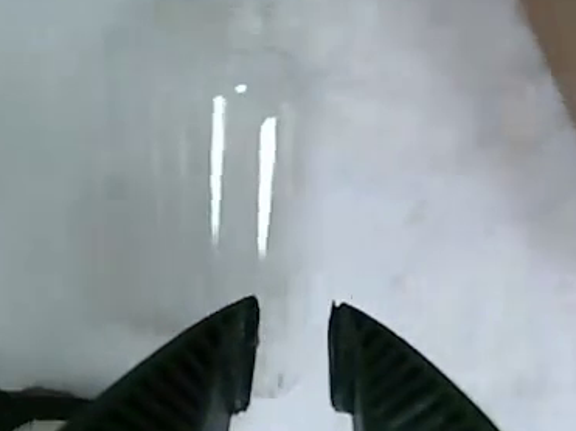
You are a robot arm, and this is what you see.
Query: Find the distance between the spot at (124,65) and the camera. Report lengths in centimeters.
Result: Approx. 21.5 centimeters
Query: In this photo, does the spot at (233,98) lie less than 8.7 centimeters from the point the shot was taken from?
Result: Nope
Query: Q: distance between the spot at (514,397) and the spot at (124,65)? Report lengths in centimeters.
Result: Approx. 16.5 centimeters
